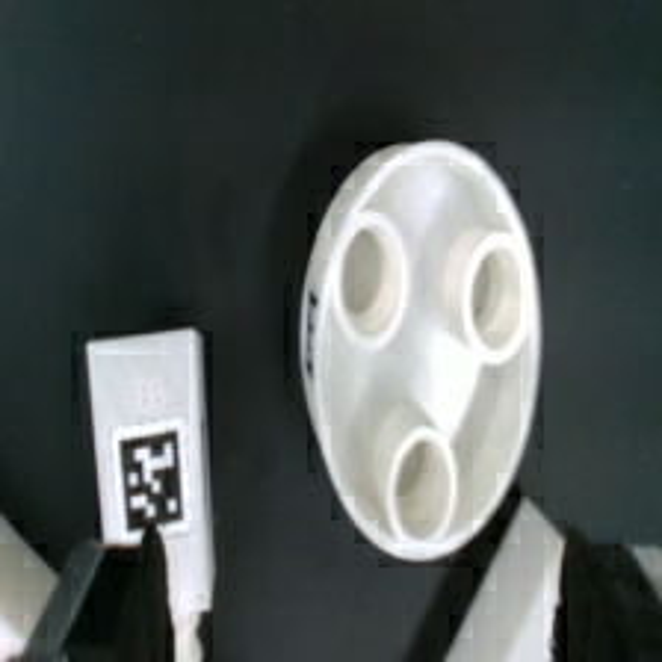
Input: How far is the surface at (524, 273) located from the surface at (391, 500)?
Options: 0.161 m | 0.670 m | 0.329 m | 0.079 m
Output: 0.079 m
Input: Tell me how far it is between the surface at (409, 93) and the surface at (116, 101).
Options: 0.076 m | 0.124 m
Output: 0.124 m
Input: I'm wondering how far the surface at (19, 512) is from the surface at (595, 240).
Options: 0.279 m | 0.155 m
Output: 0.279 m
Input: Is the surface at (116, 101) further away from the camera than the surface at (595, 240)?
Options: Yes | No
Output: No
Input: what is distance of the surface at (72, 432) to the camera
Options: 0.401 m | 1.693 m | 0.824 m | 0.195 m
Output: 0.195 m
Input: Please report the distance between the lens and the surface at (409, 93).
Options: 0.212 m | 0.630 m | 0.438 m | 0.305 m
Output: 0.212 m
